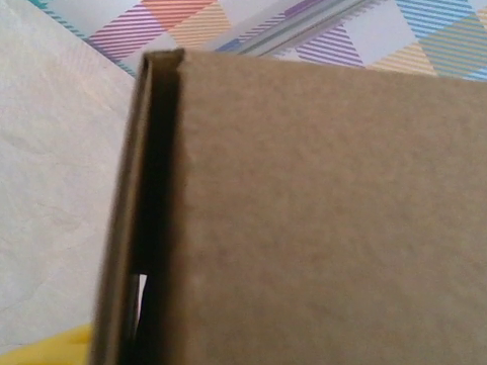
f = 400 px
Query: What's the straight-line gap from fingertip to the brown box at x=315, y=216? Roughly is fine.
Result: roughly 5 cm
